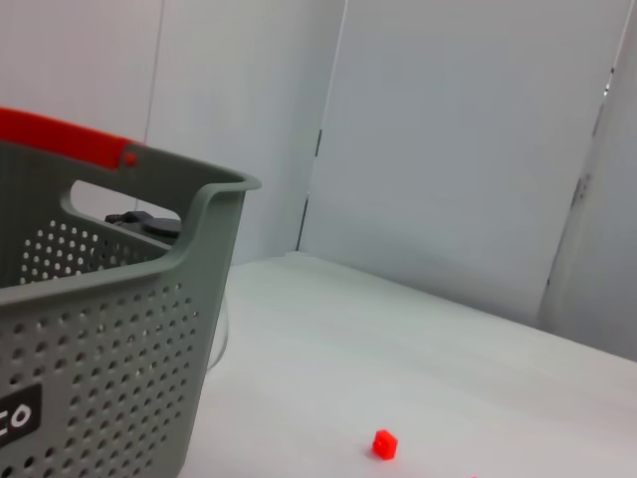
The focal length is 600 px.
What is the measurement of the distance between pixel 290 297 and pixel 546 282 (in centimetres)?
38.0

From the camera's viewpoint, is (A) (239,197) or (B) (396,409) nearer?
(A) (239,197)

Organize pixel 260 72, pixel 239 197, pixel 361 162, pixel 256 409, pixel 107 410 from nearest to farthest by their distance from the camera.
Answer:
1. pixel 107 410
2. pixel 239 197
3. pixel 256 409
4. pixel 260 72
5. pixel 361 162

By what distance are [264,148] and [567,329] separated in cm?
51.3

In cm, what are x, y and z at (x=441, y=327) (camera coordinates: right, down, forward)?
(16.7, 10.9, 78.8)

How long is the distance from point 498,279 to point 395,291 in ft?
0.500

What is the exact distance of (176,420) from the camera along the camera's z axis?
349mm

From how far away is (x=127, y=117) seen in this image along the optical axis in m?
0.617

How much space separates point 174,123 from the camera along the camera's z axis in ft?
2.234

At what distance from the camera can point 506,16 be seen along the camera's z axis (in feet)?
2.805

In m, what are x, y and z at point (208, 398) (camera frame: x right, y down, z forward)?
(-0.084, 0.126, 0.494)

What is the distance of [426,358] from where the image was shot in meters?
0.672

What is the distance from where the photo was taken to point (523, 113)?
33.94 inches

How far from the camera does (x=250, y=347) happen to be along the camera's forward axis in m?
0.609

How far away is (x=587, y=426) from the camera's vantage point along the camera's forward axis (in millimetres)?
586

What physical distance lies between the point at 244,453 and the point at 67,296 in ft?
0.760

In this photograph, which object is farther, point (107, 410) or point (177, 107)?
point (177, 107)

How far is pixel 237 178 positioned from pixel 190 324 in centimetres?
9.2

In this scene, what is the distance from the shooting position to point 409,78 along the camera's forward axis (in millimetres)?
920

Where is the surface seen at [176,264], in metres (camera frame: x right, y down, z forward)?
(-0.064, 0.010, 0.288)

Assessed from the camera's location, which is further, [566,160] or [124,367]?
[566,160]

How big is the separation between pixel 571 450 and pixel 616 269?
409 millimetres

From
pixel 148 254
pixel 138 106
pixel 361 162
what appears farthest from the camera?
pixel 361 162
